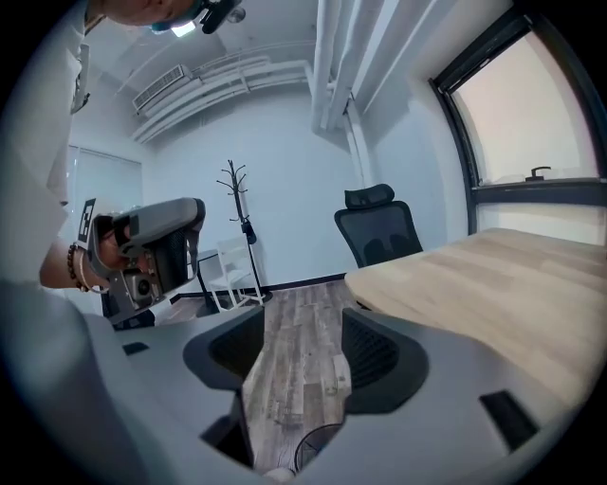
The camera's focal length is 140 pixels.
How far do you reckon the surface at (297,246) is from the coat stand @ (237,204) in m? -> 0.88 m
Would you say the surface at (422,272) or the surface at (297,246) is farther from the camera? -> the surface at (297,246)
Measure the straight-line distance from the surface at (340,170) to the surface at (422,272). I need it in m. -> 1.65 m
